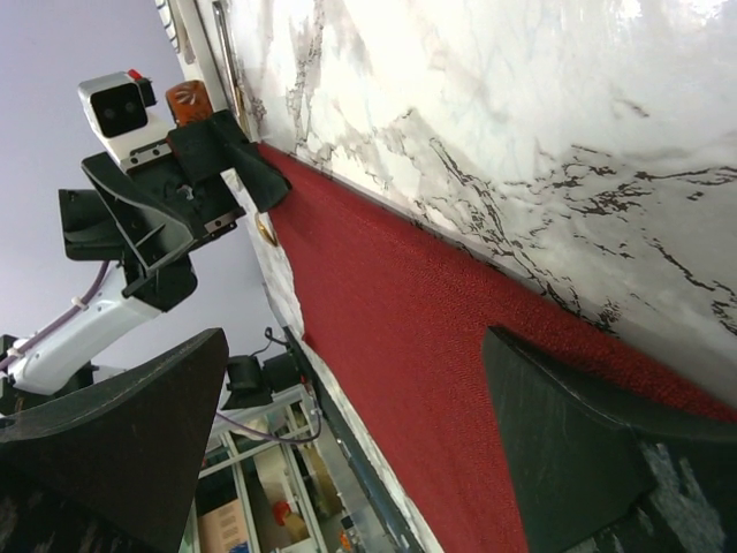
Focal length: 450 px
Along the camera's viewing axis, point <630, 487> is 0.07 m out.
Taking depth into account, point <608, 17> and point <301, 525> are 2.86 m apart.
The estimated distance from point <630, 487> to point <509, 240> is 0.07 m.
The camera sees point <301, 525> at a depth of 2.52 m.
From point <75, 417> to point <317, 531> it is 2.72 m.
In camera coordinates, point <509, 240> has a depth of 0.13 m.
The distance from the camera to point <317, 531> minus the distance to point <75, 417> comes out to 2.35 m.
